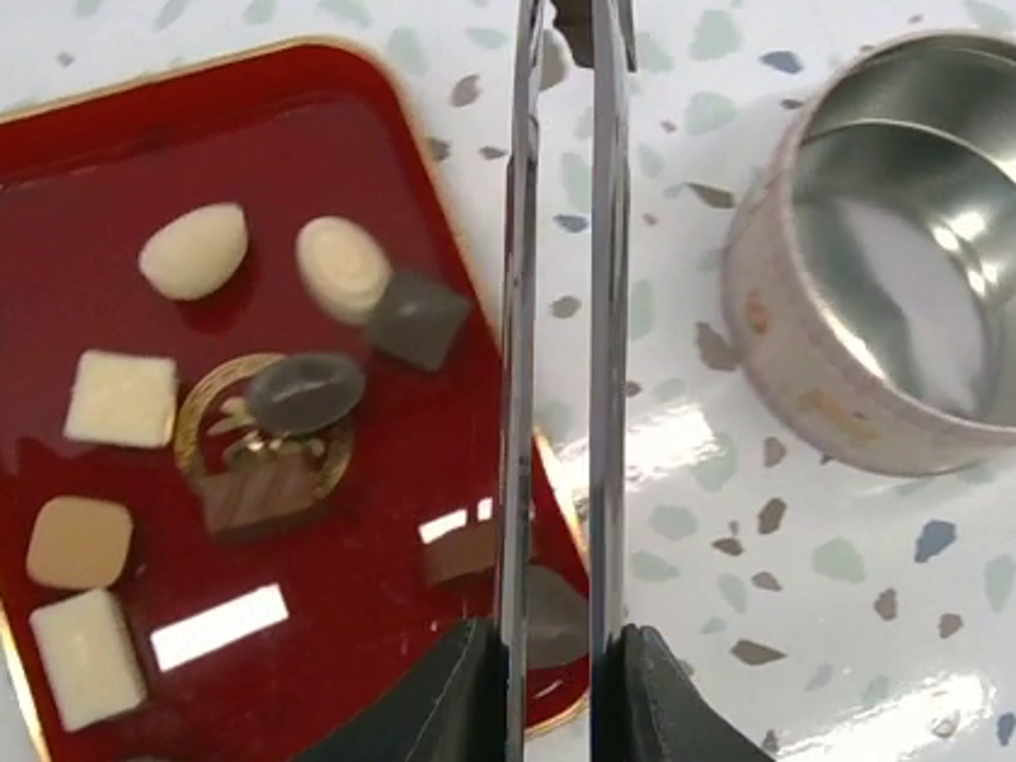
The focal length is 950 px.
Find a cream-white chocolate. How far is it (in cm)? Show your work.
Position in the image: (190, 256)
Opposite edges: (154, 282), (244, 222)
Size in pixels = √((244 − 154)² + (282 − 222)²) = 108 px
Actual size ≈ 3.4 cm
Depth = focal length × actual size ÷ size in pixels = 950 × 3.4 ÷ 108 = 29.9 cm
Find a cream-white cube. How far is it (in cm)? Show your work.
Position in the image: (93, 670)
Opposite edges: (69, 600), (108, 718)
Size in pixels = √((108 − 69)² + (718 − 600)²) = 124 px
Actual size ≈ 3.6 cm
Depth = focal length × actual size ÷ size in pixels = 950 × 3.6 ÷ 124 = 27.6 cm
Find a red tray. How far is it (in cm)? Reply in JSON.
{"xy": [13, 222], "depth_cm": 30.6}
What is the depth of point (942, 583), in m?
0.34
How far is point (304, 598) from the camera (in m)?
0.30
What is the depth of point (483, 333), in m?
0.31
